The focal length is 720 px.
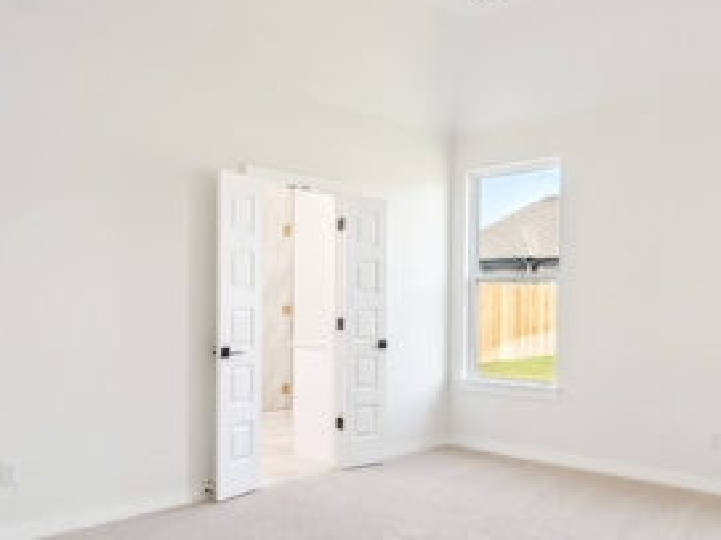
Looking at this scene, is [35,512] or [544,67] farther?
[544,67]

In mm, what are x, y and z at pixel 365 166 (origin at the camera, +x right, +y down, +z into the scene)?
(53, -816, 5787)

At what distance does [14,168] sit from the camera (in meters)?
3.92

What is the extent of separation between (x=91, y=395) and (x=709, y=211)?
4.20m

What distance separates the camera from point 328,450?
18.6 feet

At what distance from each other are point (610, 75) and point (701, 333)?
1.97 m

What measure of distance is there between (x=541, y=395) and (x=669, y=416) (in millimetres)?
1048

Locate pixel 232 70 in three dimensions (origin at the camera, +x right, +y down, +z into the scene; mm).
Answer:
(-842, -1316, 4880)

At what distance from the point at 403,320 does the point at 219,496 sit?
2.23m

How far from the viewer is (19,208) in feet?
12.9

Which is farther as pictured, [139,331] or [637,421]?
[637,421]

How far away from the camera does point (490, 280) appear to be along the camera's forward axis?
640 cm

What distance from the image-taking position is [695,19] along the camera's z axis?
179 inches

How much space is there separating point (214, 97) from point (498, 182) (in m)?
2.73

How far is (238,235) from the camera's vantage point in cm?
475

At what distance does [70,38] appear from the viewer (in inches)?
164

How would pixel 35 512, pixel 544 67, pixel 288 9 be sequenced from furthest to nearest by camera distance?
1. pixel 544 67
2. pixel 288 9
3. pixel 35 512

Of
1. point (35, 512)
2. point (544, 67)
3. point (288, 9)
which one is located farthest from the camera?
point (544, 67)

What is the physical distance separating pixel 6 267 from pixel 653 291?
423cm

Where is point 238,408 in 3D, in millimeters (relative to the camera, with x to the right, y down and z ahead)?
(-801, 927, 4717)

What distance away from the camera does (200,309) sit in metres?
4.67

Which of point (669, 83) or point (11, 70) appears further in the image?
point (669, 83)

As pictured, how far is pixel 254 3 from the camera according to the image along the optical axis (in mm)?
4478
